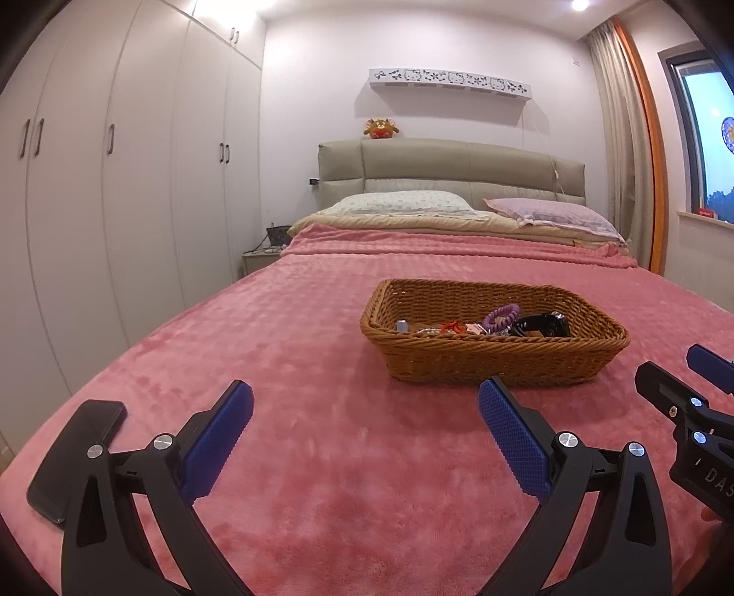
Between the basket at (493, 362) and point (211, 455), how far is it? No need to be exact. 226 millimetres
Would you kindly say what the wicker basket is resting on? The pink blanket on the bed
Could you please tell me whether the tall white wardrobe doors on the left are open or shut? The wardrobe doors are shut.
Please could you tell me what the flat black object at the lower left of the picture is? It is a black smartphone.
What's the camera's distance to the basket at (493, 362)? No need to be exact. 228 millimetres
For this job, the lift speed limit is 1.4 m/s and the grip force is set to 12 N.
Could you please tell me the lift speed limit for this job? 1.4 m/s
